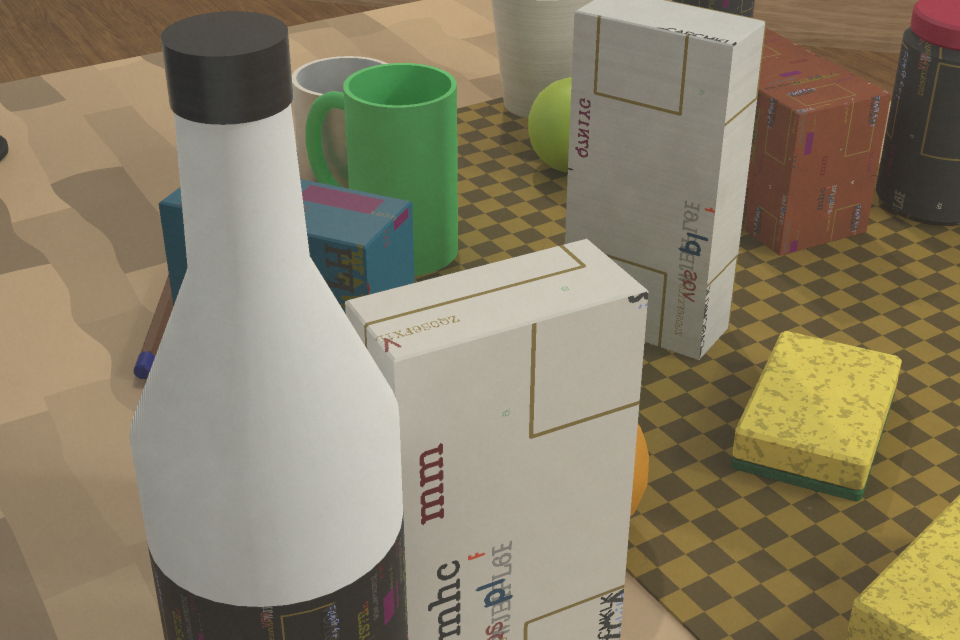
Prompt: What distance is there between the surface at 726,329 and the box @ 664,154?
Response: Approx. 12.5 cm

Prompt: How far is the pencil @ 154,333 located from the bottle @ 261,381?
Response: Approx. 41.5 cm

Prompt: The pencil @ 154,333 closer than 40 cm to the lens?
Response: No

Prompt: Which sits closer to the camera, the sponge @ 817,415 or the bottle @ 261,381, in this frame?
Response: The bottle

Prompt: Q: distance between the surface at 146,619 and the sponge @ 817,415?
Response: Approx. 32.6 cm

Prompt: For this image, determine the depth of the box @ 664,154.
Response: Approx. 68.1 cm

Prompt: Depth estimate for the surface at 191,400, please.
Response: Approx. 34.8 cm

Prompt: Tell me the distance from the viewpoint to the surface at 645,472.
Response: Approx. 58.6 cm

